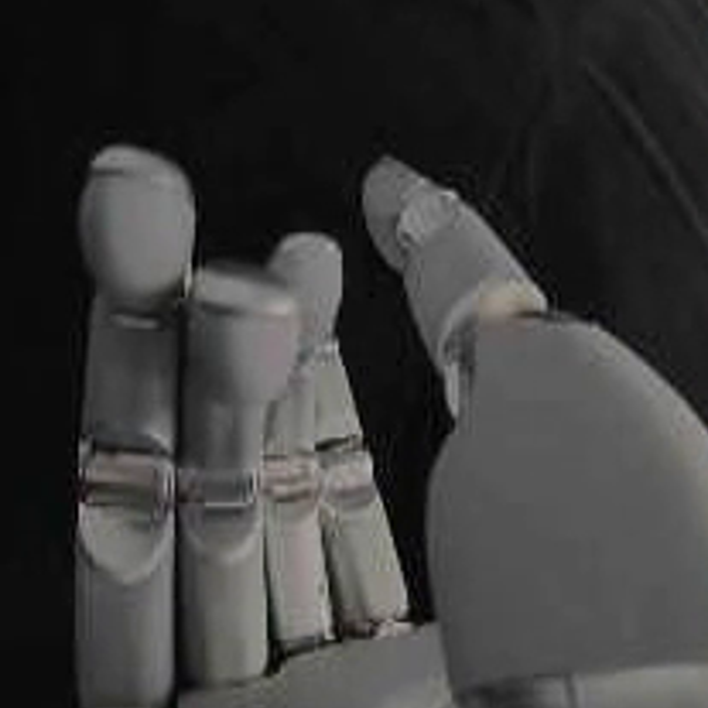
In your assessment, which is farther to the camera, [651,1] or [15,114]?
[651,1]

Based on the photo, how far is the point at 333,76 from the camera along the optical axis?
0.644 m

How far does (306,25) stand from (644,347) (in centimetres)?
81.4

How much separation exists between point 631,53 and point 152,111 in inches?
41.93

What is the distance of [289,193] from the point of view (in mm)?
610

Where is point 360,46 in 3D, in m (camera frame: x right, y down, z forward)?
(0.003, -0.383, 0.664)

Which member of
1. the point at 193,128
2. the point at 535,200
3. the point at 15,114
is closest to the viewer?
the point at 15,114

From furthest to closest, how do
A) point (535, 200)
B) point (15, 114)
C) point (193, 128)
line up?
point (535, 200)
point (193, 128)
point (15, 114)

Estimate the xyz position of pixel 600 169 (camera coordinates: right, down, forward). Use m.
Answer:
(0.500, -0.311, 0.838)

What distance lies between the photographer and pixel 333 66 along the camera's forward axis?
2.116 feet

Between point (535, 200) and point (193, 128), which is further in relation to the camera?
point (535, 200)

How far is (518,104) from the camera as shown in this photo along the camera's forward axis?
77.1 cm

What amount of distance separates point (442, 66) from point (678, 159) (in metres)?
0.720

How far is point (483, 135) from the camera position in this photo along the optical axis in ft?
2.417

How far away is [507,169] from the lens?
0.749 meters

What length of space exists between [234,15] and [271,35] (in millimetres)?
60

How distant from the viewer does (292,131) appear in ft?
2.022

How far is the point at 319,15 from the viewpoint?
64.0 centimetres

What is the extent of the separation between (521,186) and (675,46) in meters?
0.819

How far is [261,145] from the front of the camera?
59.9cm

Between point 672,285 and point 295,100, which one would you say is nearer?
point 295,100

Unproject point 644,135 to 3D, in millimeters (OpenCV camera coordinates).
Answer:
(676, -424, 909)

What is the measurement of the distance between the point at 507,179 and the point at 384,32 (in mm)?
288
